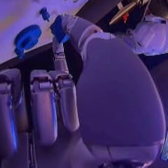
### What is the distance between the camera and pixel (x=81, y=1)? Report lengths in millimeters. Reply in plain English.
Relative to the camera, pixel (x=81, y=1) sits at a depth of 195 millimeters.

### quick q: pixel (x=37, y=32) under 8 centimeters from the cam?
No

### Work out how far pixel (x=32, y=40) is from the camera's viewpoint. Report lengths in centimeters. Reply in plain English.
The camera sees pixel (x=32, y=40) at a depth of 17.2 centimeters.

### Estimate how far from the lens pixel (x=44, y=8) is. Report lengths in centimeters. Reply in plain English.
Measured from the camera, pixel (x=44, y=8) is 13.5 centimeters away.

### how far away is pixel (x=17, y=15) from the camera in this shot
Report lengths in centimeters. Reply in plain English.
The estimated depth of pixel (x=17, y=15) from the camera is 10.2 centimeters.

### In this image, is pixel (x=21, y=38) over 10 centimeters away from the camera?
Yes

